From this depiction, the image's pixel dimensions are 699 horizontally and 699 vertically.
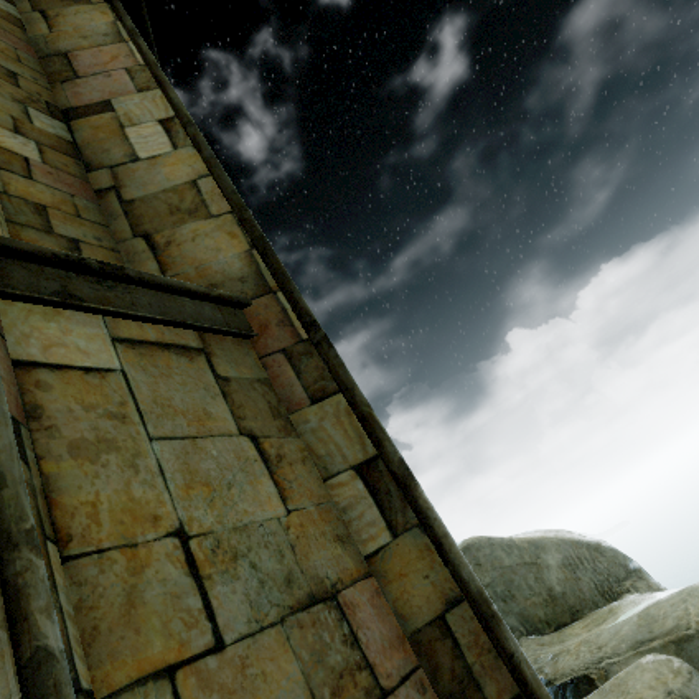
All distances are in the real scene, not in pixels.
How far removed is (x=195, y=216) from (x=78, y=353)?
5.97ft

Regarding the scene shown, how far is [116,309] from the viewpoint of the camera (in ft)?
8.30

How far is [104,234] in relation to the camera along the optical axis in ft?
11.8

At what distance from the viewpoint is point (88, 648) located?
1543 mm

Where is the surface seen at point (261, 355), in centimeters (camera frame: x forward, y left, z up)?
(321, 53, -3)

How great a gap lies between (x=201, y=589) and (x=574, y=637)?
8.42 metres

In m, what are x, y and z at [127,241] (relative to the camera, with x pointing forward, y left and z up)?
(3.63, 1.52, 0.75)

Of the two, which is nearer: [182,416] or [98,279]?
[182,416]

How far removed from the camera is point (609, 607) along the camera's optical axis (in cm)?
889

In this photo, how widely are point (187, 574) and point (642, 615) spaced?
7125 millimetres

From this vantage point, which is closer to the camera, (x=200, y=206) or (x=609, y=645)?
(x=200, y=206)

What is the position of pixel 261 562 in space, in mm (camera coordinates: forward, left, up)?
(2168, 355, -860)

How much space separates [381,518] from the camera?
2.73m

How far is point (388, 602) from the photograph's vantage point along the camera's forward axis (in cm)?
252

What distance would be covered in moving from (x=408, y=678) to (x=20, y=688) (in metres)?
1.58

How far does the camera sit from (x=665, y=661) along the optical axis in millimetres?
5576

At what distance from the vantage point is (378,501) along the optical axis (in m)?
2.77

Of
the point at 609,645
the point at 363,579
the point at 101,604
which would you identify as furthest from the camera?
the point at 609,645

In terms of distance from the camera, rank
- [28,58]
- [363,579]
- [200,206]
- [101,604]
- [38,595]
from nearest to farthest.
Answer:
[38,595], [101,604], [363,579], [200,206], [28,58]

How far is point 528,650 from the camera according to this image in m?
8.55

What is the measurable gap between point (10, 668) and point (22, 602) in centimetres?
14

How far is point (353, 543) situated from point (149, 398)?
1.21m

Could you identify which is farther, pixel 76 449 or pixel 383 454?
pixel 383 454
